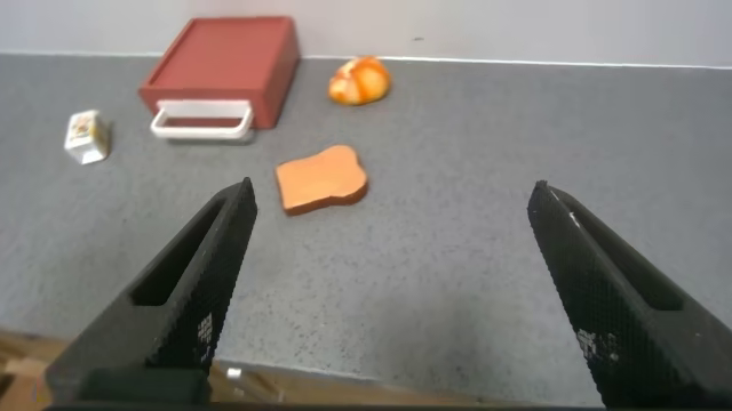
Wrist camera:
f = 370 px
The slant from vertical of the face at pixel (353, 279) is 90 degrees.
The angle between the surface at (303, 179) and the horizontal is 2 degrees.
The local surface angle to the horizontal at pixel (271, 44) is 4 degrees.
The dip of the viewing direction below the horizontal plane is 53 degrees.
